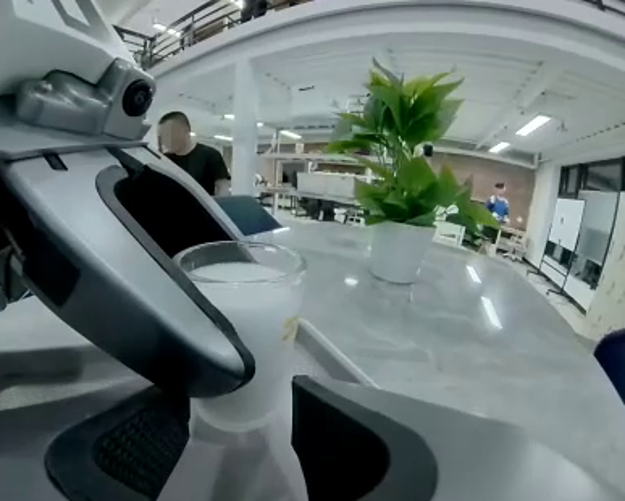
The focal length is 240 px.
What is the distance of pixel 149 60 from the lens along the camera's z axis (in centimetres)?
318.4

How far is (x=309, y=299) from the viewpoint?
0.317 m

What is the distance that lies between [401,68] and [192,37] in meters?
3.176

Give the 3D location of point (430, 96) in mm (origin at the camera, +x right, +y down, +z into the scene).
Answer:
(155, -186, 278)

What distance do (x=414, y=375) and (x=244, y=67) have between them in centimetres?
341.3

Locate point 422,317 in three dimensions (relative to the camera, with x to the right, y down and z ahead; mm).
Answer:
(144, 84, 313)

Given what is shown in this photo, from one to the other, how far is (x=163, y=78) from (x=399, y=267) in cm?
464.3

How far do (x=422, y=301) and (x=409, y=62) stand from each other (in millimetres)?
3375

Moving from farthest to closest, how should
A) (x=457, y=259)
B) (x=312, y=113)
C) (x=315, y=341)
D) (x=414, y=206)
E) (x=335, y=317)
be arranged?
(x=312, y=113) → (x=457, y=259) → (x=414, y=206) → (x=335, y=317) → (x=315, y=341)

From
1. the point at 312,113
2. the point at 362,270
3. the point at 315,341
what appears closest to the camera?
the point at 315,341

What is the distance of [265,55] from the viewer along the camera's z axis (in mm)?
2420

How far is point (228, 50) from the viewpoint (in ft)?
8.257

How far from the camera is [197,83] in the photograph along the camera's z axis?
10.424ft

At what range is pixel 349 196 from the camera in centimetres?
251.9

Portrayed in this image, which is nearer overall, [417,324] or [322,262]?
[417,324]

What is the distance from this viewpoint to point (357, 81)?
3.441 meters

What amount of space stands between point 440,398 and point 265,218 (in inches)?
28.44

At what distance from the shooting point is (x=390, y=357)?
0.737 feet

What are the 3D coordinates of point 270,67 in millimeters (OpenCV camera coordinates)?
(-416, -2438, 2794)

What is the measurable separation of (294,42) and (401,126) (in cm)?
285.2

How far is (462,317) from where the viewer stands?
1.067 ft

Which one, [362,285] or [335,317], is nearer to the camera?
[335,317]
